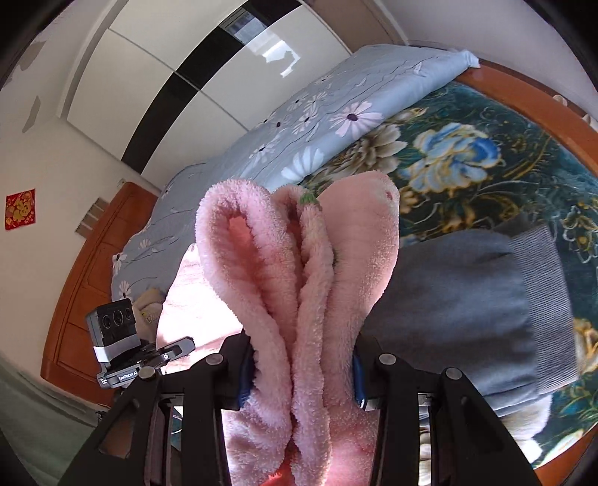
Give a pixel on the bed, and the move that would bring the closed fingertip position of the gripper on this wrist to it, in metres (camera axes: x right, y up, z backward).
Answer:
(486, 175), offset (0.284, 0.161, -0.114)

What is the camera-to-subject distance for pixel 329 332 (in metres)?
0.087

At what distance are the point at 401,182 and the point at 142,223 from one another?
1815 millimetres

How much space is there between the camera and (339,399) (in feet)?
0.243

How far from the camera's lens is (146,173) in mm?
1768

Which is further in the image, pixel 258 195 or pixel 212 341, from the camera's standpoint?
pixel 212 341

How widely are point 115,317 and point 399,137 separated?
594 mm

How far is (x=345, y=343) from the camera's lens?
0.085 m

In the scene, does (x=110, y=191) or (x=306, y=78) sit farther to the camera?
(x=110, y=191)

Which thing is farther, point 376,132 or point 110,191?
point 110,191

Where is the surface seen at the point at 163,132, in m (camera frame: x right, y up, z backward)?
(-1.143, 1.059, -1.491)

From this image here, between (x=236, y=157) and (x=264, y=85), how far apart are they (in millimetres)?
733

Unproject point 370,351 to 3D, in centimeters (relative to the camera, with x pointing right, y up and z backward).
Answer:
(2.9, -3.7, -8.2)

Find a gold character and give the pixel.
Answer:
[20,209]

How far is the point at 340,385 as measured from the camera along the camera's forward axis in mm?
76

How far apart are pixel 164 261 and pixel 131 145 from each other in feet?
4.703

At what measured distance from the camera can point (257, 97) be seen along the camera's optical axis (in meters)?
1.392

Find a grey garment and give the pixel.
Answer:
(467, 303)

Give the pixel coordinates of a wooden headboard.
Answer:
[86, 283]

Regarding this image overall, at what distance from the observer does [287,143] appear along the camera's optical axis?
68.6 centimetres

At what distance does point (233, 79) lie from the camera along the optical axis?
125.3 cm
